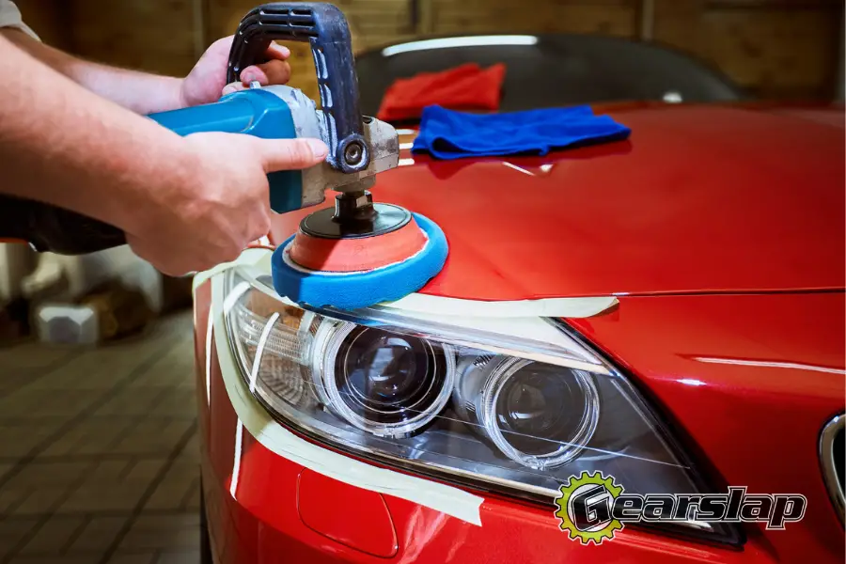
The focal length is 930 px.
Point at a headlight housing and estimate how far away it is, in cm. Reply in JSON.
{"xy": [453, 399], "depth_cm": 87.8}
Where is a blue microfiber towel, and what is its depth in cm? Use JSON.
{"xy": [511, 132], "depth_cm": 138.9}
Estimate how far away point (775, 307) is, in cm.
84.2
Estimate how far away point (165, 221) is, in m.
0.760
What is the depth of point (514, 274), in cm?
88.8
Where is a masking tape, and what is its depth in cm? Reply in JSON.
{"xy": [448, 305], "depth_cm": 86.0}
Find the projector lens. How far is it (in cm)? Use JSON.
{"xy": [385, 379], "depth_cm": 89.3}
